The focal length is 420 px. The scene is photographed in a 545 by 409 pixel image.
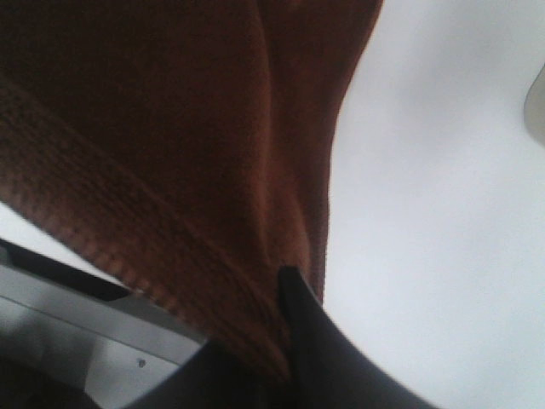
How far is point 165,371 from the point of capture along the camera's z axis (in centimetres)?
56.6

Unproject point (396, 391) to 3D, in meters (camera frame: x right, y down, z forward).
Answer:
(0.019, 0.030, 0.064)

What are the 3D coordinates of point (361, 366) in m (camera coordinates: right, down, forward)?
(0.015, 0.030, 0.072)

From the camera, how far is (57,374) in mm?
561

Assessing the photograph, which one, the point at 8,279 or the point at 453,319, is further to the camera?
the point at 8,279

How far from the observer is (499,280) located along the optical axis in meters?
0.350

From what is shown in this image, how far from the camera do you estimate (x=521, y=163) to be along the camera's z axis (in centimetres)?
32.9

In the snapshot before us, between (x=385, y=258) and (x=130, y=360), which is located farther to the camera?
(x=130, y=360)

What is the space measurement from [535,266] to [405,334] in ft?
0.385

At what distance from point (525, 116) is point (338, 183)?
14.7cm

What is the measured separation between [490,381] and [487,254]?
0.388 feet

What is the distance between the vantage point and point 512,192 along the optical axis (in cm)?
33.4

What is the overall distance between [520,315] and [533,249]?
59 millimetres

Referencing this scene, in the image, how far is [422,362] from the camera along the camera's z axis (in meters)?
0.363

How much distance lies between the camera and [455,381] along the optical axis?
0.372m

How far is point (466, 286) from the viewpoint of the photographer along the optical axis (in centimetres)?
35.0
